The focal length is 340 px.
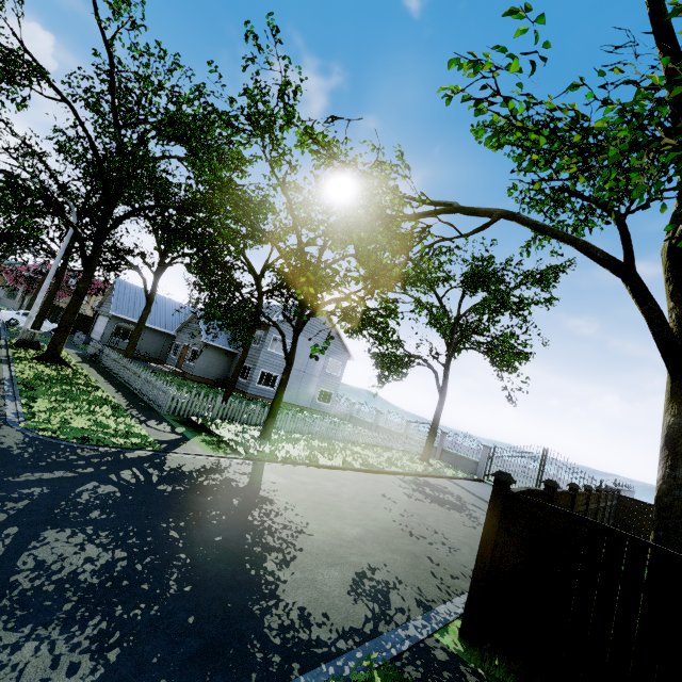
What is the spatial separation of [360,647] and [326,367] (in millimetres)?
28759

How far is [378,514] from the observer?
930 cm

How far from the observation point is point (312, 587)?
195 inches

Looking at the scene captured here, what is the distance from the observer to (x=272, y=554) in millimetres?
5504

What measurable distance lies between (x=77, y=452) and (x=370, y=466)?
444 inches

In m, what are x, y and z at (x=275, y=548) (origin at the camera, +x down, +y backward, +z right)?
(3.49, -5.74, -1.10)

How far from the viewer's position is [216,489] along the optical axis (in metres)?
7.45

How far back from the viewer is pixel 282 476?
32.7ft

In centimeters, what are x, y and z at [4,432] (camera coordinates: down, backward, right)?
(185, -694, -684)

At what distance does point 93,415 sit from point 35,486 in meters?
5.34

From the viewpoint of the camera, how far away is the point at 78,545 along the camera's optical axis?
428 centimetres

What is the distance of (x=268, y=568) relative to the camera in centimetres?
508

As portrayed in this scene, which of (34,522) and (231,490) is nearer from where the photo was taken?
(34,522)

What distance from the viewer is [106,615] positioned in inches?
133

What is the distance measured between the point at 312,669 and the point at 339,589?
1.65 metres

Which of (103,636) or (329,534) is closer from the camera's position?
(103,636)

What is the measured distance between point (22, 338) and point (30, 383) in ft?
31.3

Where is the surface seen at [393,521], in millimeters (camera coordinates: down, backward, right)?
(4809, -9078, 1404)

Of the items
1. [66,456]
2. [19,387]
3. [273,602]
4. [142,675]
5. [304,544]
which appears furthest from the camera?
[19,387]

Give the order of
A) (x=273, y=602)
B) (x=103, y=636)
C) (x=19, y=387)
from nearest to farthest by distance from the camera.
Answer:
1. (x=103, y=636)
2. (x=273, y=602)
3. (x=19, y=387)

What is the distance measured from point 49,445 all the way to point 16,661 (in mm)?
5434

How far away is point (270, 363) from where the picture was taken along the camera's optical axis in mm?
28188

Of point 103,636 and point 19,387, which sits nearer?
point 103,636
